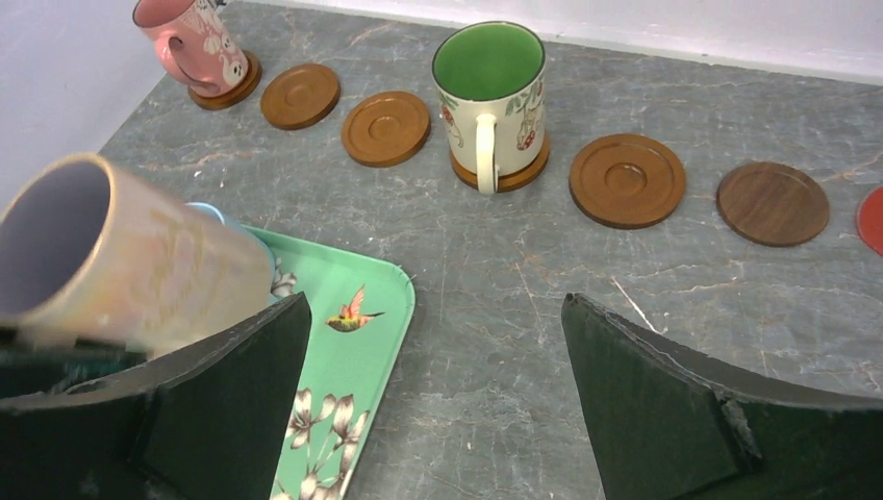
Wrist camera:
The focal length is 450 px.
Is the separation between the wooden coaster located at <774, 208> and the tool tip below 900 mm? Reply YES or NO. YES
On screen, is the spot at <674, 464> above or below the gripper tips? Below
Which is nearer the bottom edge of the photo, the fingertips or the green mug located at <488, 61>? The fingertips
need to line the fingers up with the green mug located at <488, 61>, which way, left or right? Right
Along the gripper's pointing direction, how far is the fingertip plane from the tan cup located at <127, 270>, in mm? 44 mm
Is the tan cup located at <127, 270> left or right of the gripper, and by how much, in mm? 145 mm left
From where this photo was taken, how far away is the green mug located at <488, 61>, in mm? 440 mm
